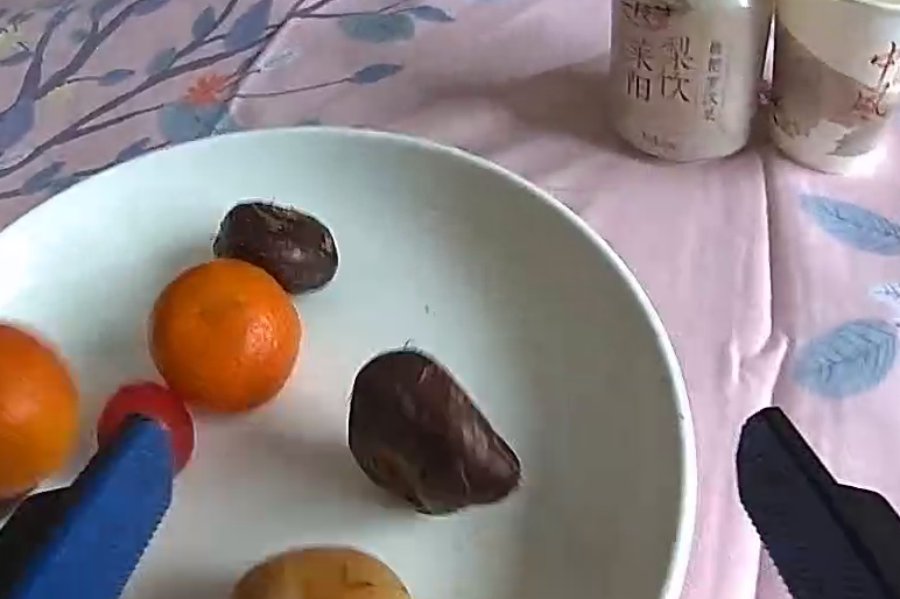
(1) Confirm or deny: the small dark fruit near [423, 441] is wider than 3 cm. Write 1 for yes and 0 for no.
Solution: 1
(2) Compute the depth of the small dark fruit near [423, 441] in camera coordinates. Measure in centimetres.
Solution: about 15.9 cm
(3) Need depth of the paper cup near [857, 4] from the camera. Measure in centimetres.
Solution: about 21.0 cm
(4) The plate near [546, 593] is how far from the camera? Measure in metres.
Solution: about 0.152 m
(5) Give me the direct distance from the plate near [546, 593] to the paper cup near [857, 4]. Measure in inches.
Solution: about 8.1 in
